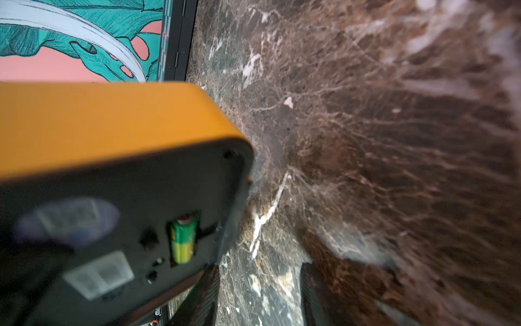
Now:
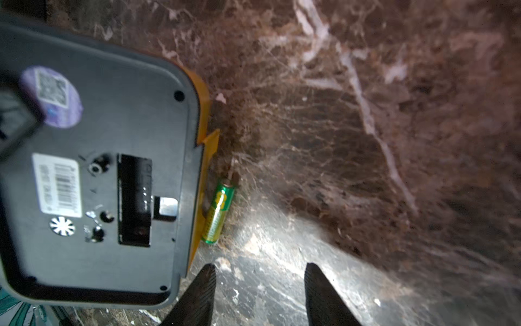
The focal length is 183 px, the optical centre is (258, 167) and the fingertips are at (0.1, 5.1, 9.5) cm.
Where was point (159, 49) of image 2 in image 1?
[248, 53]
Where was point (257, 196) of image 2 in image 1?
[303, 226]
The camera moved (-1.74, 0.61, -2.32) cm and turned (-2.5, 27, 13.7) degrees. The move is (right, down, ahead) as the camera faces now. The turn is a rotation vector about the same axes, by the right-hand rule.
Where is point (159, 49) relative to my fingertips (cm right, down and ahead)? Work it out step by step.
Match in image 1: (248, 53)
Lens distortion: small
With the camera's turn undone = (248, 53) rotated by (2.5, -27, -13.7) degrees = (113, 36)
Parallax in x = 113 − 159 = -46 px
Pixels from centre = 113 − 258 = -145 px
Depth = (focal length × move right − pixels from centre × move ahead) / parallax = (183 × (-1.74) − (-145) × (-2.32)) / (-46) = (-318.42 − 336.4) / (-46) = -654.82 / (-46) = 14.2 cm
Right of the camera ≈ -7.7 cm
Down from the camera ≈ -8.6 cm
From the fingertips = (right, down, depth) − fingertips = (-7.7, -8.6, 14.2) − (0.1, 5.1, 9.5) = (-7.8, -13.7, 4.7) cm
Between the fingers? no
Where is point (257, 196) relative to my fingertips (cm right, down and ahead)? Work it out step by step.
Match in image 1: (303, 226)
Lens distortion: small
With the camera's turn undone = (303, 226) rotated by (2.5, -27, -13.7) degrees = (227, 215)
Parallax in x = 227 − 257 = -30 px
Pixels from centre = 227 − 258 = -31 px
Depth = (focal length × move right − pixels from centre × move ahead) / parallax = (183 × (-1.74) − (-31) × (-2.32)) / (-30) = (-318.42 − 71.92) / (-30) = -390.34 / (-30) = 13.0 cm
Right of the camera ≈ -0.1 cm
Down from the camera ≈ 1.9 cm
From the fingertips = (right, down, depth) − fingertips = (-0.1, 1.9, 13.0) − (0.1, 5.1, 9.5) = (-0.2, -3.2, 3.5) cm
Between the fingers? no
